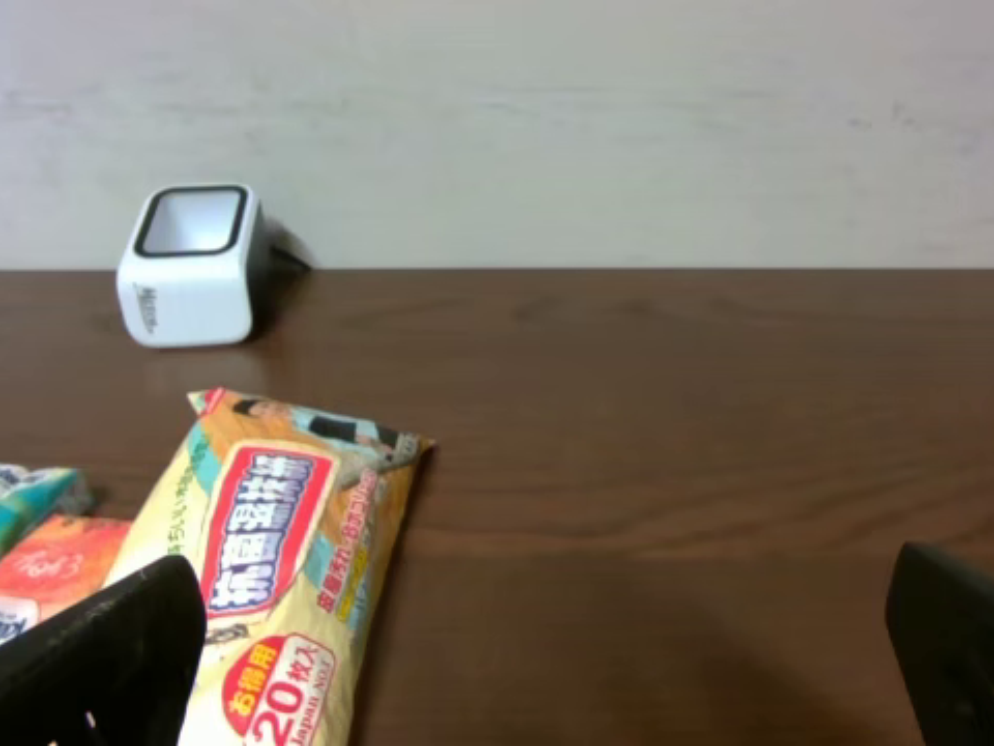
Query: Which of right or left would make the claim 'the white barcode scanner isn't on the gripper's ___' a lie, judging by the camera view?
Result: left
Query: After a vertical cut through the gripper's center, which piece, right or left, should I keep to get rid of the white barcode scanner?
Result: right
